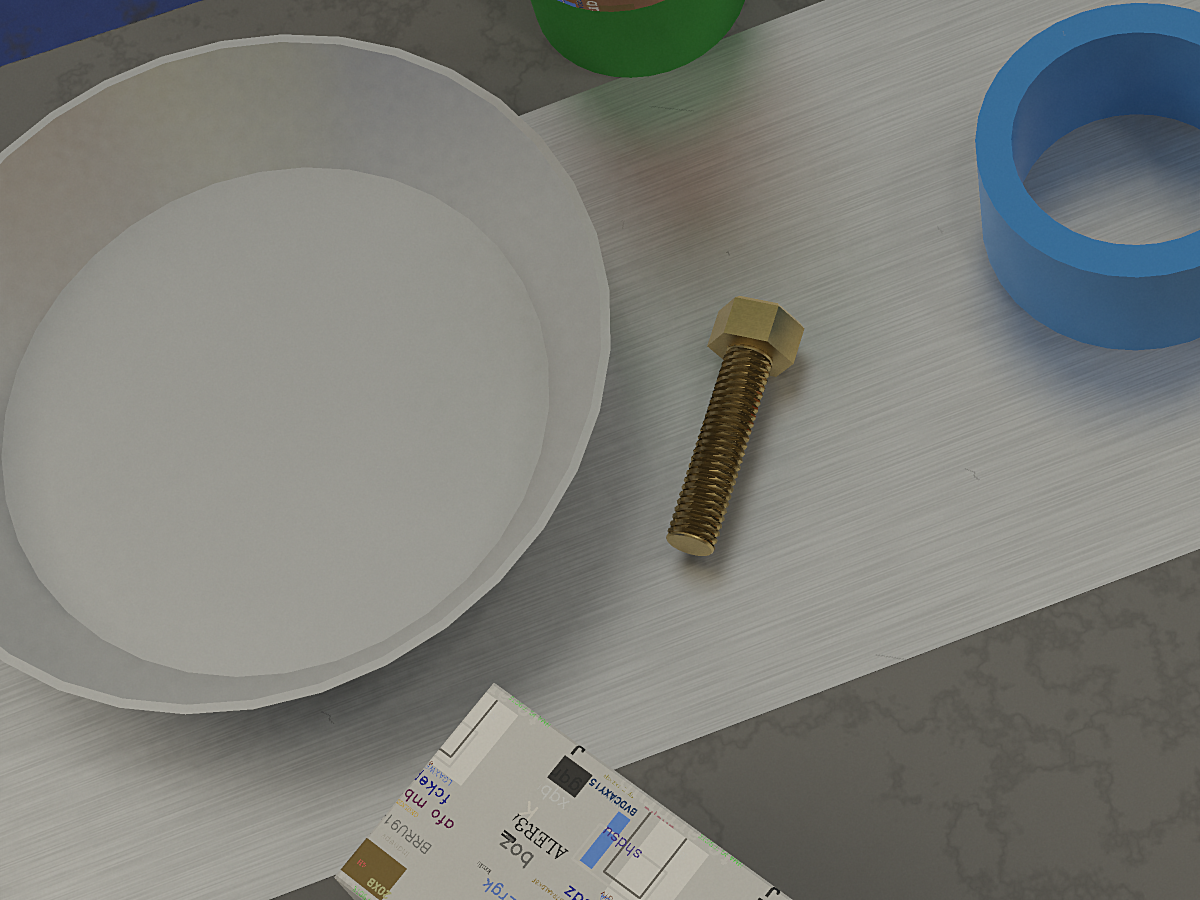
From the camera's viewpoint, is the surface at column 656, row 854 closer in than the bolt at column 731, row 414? yes
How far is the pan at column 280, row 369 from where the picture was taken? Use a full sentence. The distance from the camera to the pan at column 280, row 369 comes out to 90.0 cm.
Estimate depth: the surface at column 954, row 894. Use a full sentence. The camera is separated from the surface at column 954, row 894 by 79.1 cm.
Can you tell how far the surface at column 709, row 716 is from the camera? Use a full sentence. Seen from the camera, the surface at column 709, row 716 lies at a depth of 82.7 cm.
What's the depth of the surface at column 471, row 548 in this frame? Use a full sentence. The depth of the surface at column 471, row 548 is 86.0 cm.
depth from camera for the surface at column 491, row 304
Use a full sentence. The distance from the camera to the surface at column 491, row 304 is 89.7 cm.
